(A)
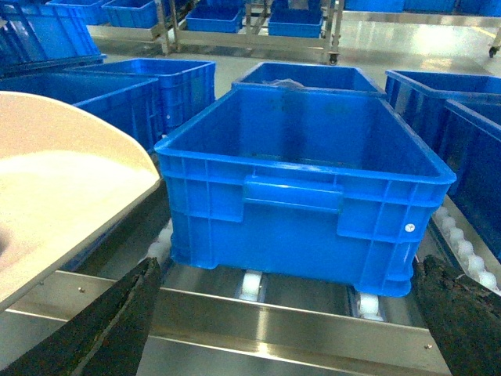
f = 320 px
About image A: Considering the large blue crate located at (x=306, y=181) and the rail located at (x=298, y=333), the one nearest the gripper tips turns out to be the large blue crate.
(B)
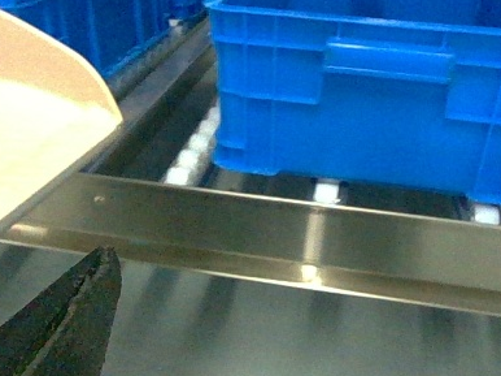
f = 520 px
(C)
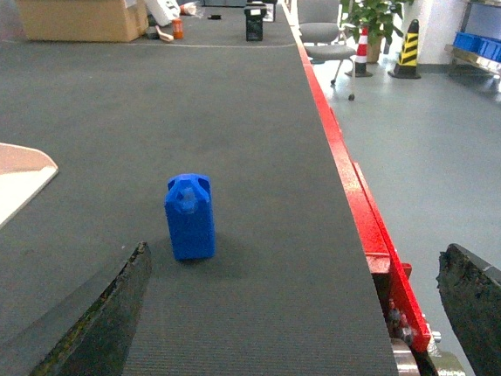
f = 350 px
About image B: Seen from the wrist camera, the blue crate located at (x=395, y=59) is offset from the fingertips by seventy-seven millimetres right.
